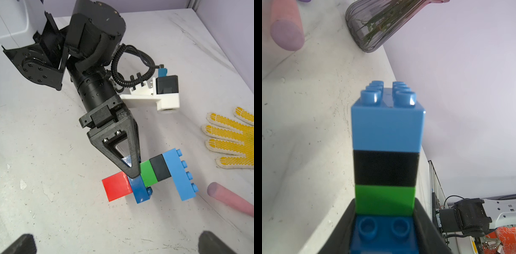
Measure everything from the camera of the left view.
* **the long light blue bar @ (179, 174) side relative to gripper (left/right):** Right
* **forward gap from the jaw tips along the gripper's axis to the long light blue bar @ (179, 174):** 122 millimetres
